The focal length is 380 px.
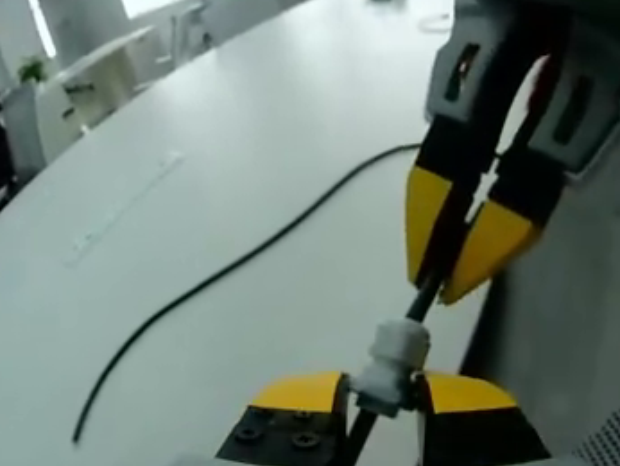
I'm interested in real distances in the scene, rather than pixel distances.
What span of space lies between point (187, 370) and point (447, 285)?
301mm

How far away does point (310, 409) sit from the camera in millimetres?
89

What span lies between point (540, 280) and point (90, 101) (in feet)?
15.29

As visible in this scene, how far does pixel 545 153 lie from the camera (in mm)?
110

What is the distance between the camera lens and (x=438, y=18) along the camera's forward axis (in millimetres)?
967

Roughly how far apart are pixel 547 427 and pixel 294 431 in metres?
0.25

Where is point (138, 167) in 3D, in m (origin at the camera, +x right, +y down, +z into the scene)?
(-0.353, -0.124, 0.713)

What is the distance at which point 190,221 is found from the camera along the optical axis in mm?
526

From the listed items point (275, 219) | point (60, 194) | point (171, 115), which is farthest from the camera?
point (171, 115)

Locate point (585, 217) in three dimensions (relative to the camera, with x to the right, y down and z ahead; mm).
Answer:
(298, -12, 337)

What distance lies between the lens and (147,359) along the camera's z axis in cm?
37.2

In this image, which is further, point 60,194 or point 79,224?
point 60,194

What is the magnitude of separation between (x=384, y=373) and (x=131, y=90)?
11.342ft

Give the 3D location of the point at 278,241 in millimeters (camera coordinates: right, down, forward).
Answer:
(-37, 10, 447)

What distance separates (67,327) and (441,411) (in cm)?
52.2

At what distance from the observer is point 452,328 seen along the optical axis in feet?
1.00

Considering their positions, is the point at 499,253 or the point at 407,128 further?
the point at 407,128

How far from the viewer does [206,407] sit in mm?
316

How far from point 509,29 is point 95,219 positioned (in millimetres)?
686

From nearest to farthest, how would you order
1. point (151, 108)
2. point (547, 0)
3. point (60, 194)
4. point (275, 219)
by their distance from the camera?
1. point (547, 0)
2. point (275, 219)
3. point (60, 194)
4. point (151, 108)

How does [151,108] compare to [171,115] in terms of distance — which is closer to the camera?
[171,115]

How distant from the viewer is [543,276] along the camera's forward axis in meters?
0.31

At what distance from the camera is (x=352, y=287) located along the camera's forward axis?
0.37 meters
